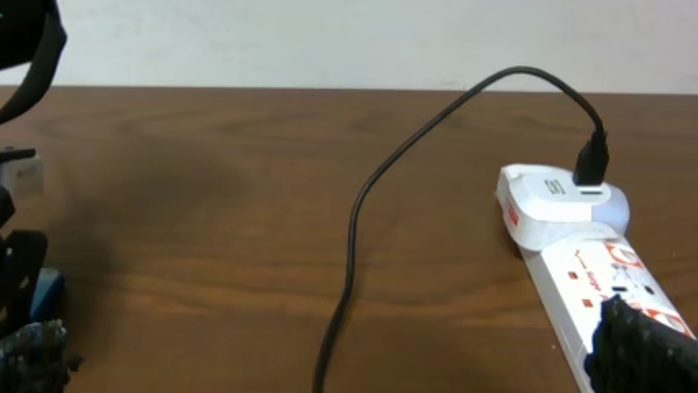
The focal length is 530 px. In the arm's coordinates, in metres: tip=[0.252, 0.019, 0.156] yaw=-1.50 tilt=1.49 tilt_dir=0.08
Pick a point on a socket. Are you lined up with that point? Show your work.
Socket: pixel (596, 265)
Spot straight below the gripper: below the picture
Gap right in the picture ≈ 0.160 m
Gap up in the picture ≈ 0.173 m
Picture right, in the arm's axes = (cos(yaw), sin(yaw)) = (cos(-1.50), sin(-1.50)) = (0.071, -0.997)
Picture up, in the arm's axes = (-sin(yaw), cos(yaw)) = (0.997, 0.071)
Move = gap right * picture right + gap up * picture up = 0.160 * (0.071, -0.997) + 0.173 * (0.997, 0.071) = (0.184, -0.147) m
Goal = tip + move = (0.252, 0.019) + (0.184, -0.147) = (0.436, -0.128) m
Length of the move = sqrt(0.184^2 + (-0.147)^2) = 0.236 m
Lined up (within 0.02 m)? 0.236 >= 0.02, so no
